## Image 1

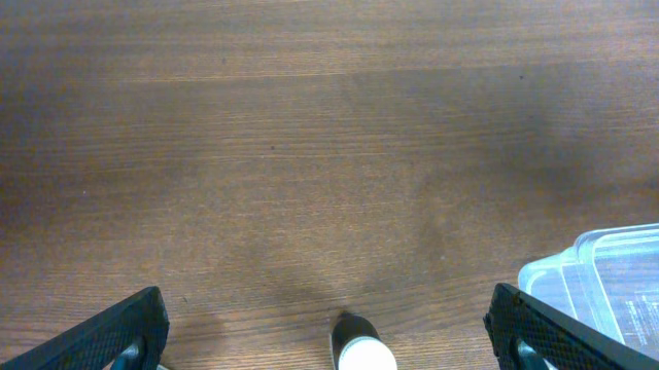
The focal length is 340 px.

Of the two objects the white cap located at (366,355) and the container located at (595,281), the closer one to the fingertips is the white cap.
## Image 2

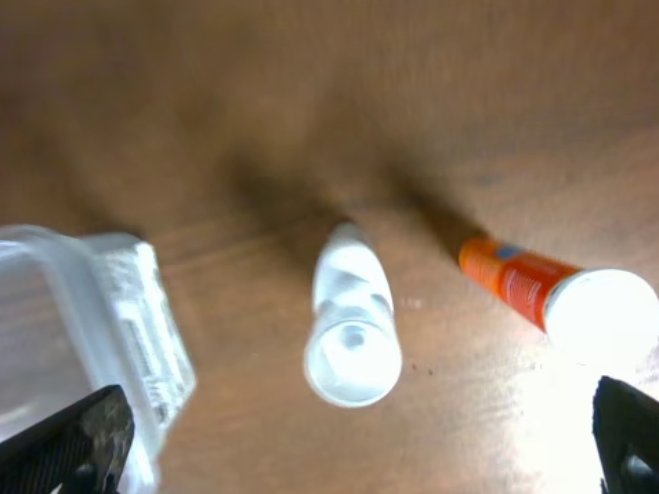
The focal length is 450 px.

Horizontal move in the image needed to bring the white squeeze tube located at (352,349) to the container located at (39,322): left.
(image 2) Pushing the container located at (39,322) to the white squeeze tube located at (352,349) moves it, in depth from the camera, closer
